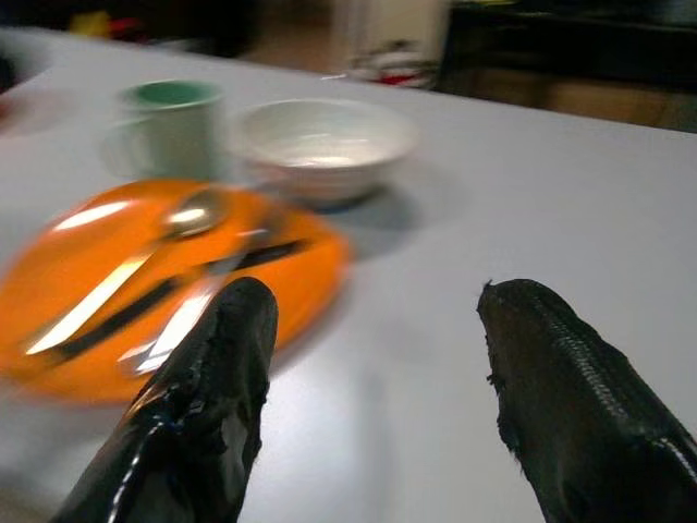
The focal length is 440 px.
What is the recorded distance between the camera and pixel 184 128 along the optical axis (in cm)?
38.3

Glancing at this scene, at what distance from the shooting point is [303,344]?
26.4 cm

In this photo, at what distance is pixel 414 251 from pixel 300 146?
17.3 cm

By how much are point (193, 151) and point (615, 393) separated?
1.315ft

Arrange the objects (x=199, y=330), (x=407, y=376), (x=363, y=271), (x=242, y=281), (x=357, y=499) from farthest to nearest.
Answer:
(x=363, y=271) > (x=407, y=376) > (x=357, y=499) > (x=242, y=281) > (x=199, y=330)

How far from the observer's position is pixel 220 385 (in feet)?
0.21

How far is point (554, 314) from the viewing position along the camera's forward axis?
3.07 inches

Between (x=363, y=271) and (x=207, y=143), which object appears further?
(x=207, y=143)

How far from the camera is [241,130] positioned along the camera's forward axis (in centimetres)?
39.8

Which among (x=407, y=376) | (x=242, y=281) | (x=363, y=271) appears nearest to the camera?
(x=242, y=281)

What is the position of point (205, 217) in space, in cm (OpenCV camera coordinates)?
(-11.6, -3.3, 35.8)

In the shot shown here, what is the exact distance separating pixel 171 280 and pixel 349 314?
12.5 centimetres

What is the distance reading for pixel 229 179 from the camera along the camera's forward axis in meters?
0.42

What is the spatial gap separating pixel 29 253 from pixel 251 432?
0.31 metres

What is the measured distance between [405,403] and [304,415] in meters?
0.06

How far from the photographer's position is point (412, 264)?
0.33 metres

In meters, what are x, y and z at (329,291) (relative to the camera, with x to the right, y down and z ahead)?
(-0.012, 0.022, 0.290)

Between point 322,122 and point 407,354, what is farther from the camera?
point 322,122

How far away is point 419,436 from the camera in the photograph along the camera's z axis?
8.79 inches

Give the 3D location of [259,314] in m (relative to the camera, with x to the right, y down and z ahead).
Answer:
(-0.018, 0.011, 0.088)

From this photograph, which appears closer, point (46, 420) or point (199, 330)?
point (199, 330)

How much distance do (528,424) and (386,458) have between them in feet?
0.50

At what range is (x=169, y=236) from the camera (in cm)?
34.1
